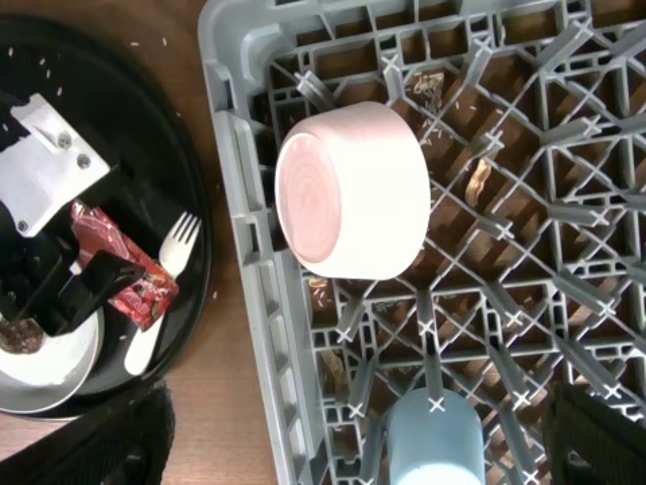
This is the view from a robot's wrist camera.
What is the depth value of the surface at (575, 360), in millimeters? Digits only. 298
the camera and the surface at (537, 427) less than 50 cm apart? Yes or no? yes
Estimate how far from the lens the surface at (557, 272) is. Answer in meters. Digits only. 0.318
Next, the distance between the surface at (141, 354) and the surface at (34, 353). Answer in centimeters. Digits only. 11.7
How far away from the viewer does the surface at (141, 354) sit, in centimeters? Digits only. 41.2
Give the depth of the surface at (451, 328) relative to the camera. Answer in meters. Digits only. 0.345
